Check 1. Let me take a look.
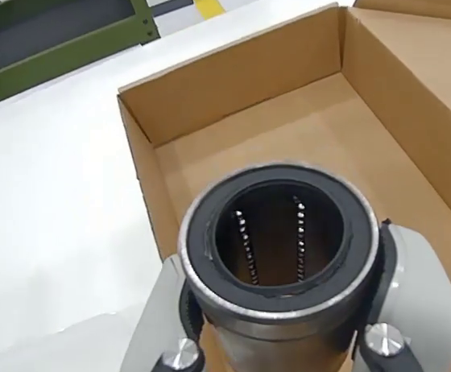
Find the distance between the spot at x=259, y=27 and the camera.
The spot at x=259, y=27 appears at a camera distance of 0.474 meters.
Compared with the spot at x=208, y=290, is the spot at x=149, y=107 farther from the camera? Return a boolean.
true
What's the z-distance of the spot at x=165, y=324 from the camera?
Along the camera's viewing axis, the spot at x=165, y=324 is 0.098 meters out.
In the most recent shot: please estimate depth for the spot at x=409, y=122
Looking through the camera, the spot at x=409, y=122 is about 0.290 meters away.
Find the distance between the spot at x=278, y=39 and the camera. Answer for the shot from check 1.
The camera's distance to the spot at x=278, y=39 comes out to 0.354 meters.
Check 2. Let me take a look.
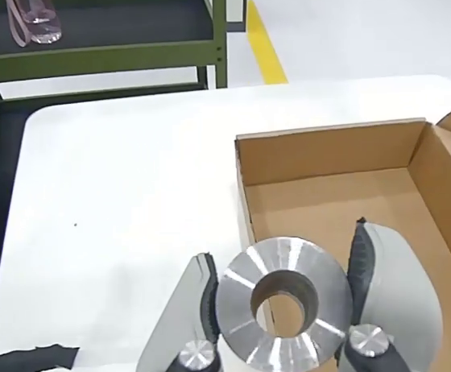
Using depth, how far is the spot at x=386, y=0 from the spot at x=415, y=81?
Measured point to point, the spot at x=386, y=0 and the spot at x=415, y=81 are 1.873 meters apart.
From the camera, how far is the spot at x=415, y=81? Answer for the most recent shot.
From the lens, the spot at x=415, y=81 is about 0.551 meters away.
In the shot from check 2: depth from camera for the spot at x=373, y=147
The camera's distance to the spot at x=373, y=147 comes out to 0.413 meters.
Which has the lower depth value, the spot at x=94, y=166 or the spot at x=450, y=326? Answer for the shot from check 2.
Of the spot at x=94, y=166 and the spot at x=450, y=326, nearest the camera position is the spot at x=450, y=326.
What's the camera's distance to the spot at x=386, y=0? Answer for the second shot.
The z-distance from the camera to the spot at x=386, y=0 is 2.121 meters.
